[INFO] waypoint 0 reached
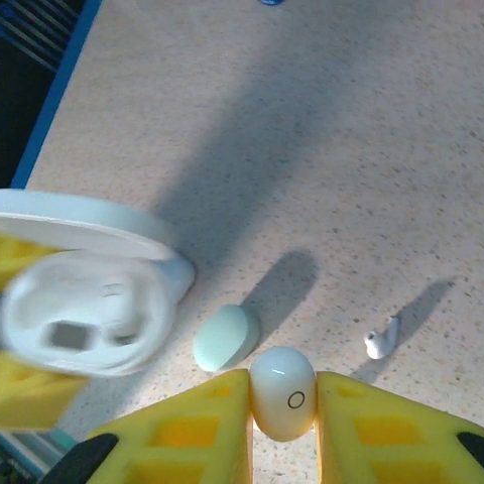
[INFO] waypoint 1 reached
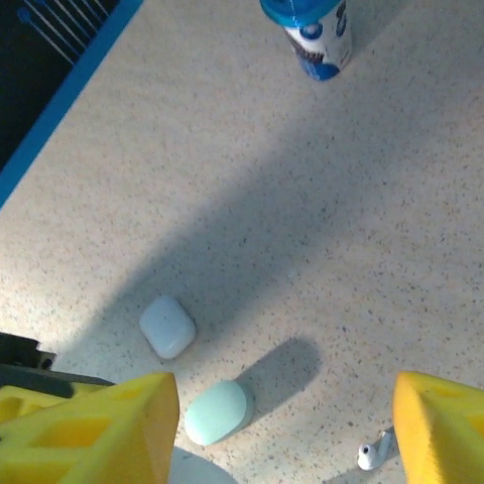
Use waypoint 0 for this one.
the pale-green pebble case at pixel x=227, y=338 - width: 4 centimetres
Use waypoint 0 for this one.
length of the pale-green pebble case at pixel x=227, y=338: 6 centimetres
